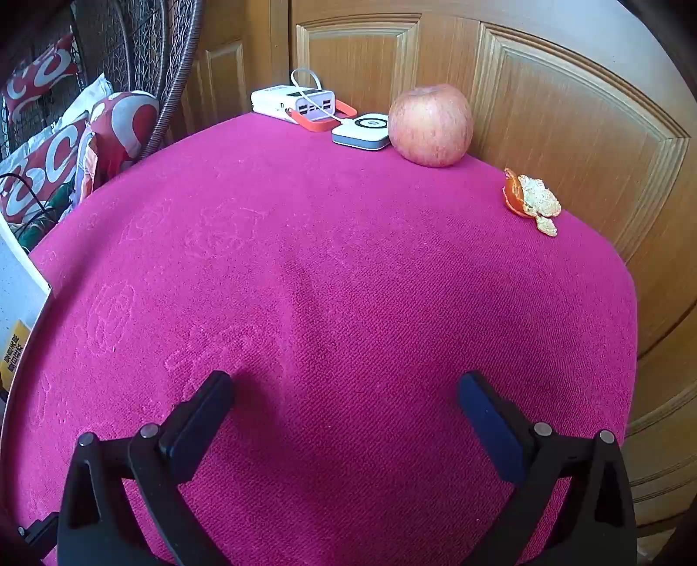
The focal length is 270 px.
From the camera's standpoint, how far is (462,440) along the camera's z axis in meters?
0.095

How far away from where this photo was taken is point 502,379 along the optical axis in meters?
0.109

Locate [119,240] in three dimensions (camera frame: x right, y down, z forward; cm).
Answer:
(-20.3, -4.8, 17.2)

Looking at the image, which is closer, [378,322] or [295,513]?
[295,513]

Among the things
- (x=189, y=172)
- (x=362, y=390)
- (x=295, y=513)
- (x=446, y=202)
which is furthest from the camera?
(x=189, y=172)

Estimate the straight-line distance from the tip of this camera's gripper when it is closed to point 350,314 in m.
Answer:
0.027

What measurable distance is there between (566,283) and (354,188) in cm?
17.6

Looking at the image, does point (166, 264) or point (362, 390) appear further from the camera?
point (166, 264)

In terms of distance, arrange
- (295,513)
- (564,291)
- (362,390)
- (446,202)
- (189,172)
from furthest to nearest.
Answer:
(189,172)
(446,202)
(564,291)
(362,390)
(295,513)

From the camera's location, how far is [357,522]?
0.248ft

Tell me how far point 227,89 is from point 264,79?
0.568 feet

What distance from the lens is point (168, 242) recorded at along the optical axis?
0.167m

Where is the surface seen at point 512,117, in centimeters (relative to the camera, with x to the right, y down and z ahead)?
(16.8, -17.8, 18.8)

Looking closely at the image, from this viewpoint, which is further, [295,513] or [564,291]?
[564,291]

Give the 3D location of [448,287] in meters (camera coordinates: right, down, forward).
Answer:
(0.057, -0.004, 0.142)

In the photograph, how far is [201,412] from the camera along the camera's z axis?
0.256 ft

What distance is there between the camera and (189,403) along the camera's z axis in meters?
0.079

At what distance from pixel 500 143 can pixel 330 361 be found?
27.3 cm

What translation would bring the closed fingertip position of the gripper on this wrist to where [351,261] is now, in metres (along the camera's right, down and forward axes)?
(0.002, -0.055, 0.024)

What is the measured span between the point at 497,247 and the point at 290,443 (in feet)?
0.558

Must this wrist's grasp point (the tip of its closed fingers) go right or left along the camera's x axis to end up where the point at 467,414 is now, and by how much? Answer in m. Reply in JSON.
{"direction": "right", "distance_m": 0.050}

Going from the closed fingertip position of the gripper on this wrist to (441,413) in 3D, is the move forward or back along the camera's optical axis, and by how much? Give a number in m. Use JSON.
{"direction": "back", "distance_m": 0.026}

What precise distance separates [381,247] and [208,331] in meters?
0.110

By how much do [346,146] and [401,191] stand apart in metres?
0.099

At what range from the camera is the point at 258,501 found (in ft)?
0.260

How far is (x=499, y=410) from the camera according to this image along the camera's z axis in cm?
7.5

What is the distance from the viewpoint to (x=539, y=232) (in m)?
0.174
